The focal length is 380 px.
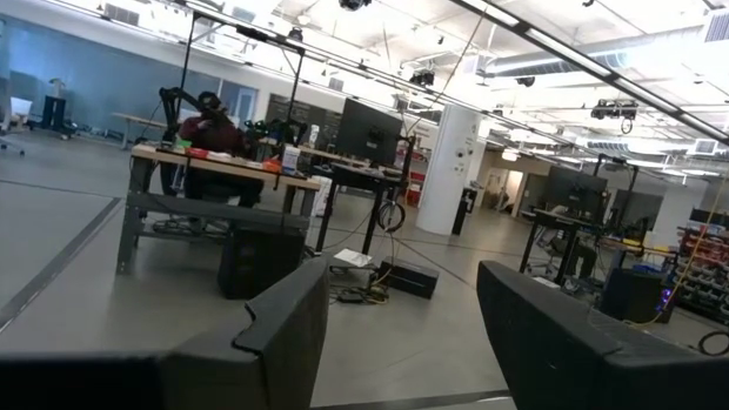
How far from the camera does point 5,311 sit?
159.0cm

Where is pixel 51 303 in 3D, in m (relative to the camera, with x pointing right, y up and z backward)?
(-1.403, -0.442, -1.703)

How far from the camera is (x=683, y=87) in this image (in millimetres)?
4196

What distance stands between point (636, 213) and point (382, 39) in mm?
3846

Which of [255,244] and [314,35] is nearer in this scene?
[255,244]

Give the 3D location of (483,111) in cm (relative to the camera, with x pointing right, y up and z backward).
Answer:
(155.7, 122.5, -494.0)

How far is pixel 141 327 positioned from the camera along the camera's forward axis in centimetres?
170.1

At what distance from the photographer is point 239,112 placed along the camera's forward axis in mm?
4670

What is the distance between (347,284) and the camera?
8.358 ft

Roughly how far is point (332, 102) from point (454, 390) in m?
3.829

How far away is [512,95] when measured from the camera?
491.2 centimetres

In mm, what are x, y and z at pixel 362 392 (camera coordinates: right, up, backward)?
(-7, -799, -1603)

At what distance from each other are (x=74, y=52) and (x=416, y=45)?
410.4 centimetres

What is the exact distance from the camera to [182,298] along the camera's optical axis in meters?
1.991

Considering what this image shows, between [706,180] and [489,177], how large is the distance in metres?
2.343

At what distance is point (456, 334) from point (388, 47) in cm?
391.3

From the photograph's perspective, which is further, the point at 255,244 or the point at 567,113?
the point at 567,113

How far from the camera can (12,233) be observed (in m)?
2.199

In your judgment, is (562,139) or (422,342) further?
(562,139)

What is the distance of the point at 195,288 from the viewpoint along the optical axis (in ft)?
6.950

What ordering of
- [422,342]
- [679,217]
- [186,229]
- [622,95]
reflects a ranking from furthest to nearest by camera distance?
[622,95], [679,217], [186,229], [422,342]

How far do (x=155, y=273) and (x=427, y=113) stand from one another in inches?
142.43

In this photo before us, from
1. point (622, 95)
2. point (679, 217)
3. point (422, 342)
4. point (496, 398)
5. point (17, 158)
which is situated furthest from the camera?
point (622, 95)
